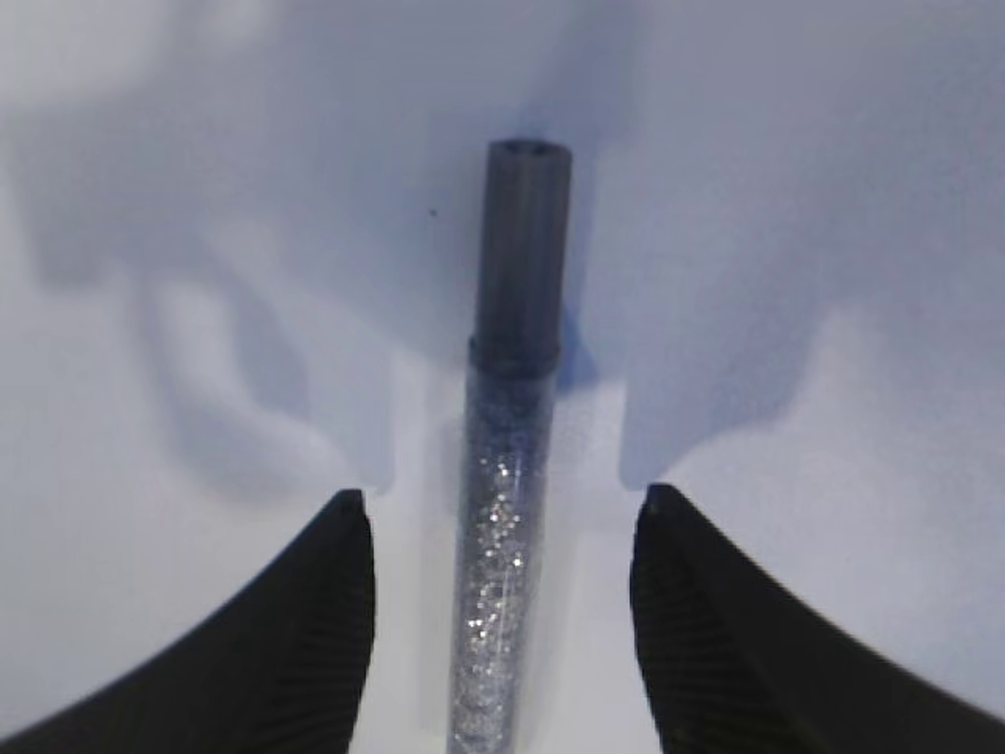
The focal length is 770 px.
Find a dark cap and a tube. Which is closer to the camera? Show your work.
Dark cap: pixel (518, 253), depth ~ 10.9 cm
Tube: pixel (506, 597), depth ~ 13.7 cm
Comparison: 10.9 < 13.7
Answer: dark cap
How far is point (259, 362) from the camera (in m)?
0.131
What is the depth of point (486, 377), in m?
0.119
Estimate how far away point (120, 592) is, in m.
0.155
